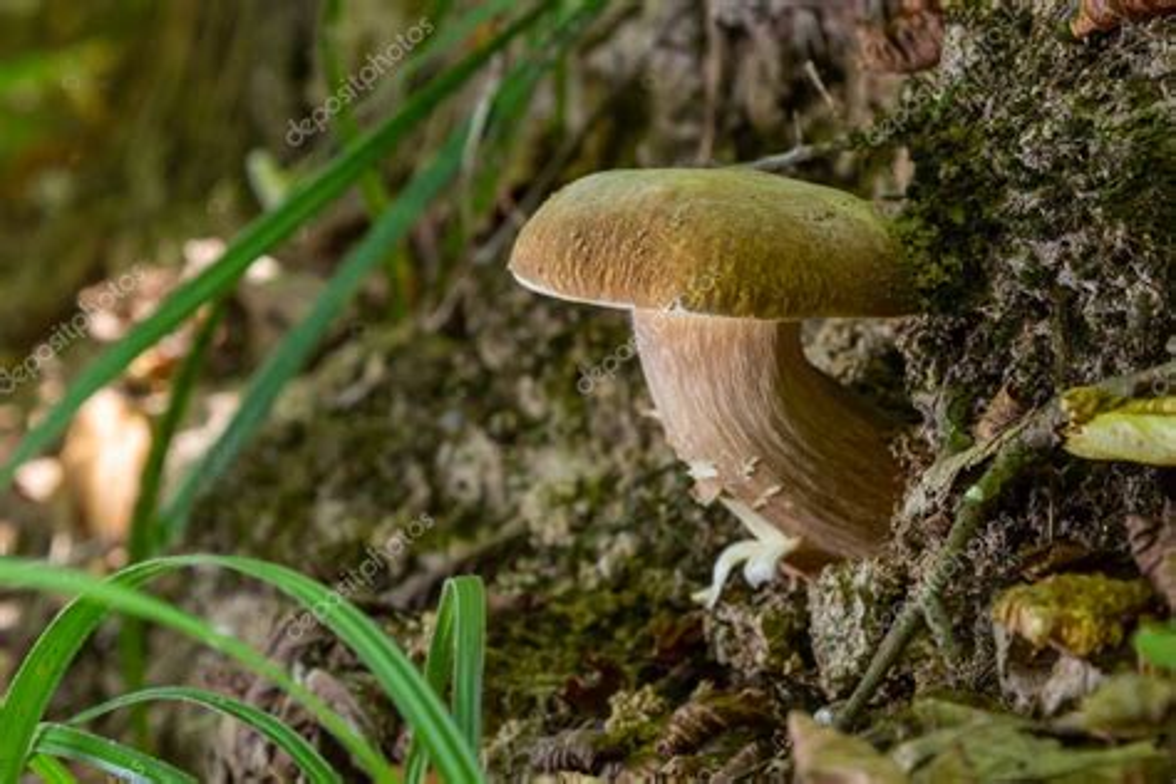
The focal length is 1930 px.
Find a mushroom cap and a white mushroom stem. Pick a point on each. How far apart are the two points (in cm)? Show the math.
Mushroom cap: at (715, 244), depth: about 42.4 cm
White mushroom stem: at (770, 430), depth: about 47.6 cm
Difference in the image plane: about 4.5 cm
Depth difference = 47.6 - 42.4 = 5.2 cm
Straight-line distance = sqrt(difference in the image plane^2 + depth difference^2) = sqrt(4.5^2 + 5.2^2) = 6.9 cm
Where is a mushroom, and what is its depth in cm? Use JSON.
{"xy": [740, 343], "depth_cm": 46.9}
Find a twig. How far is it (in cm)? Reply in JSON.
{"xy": [946, 561], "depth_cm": 42.7}
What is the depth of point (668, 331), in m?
0.472
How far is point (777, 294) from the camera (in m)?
0.426
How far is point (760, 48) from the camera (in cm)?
64.7
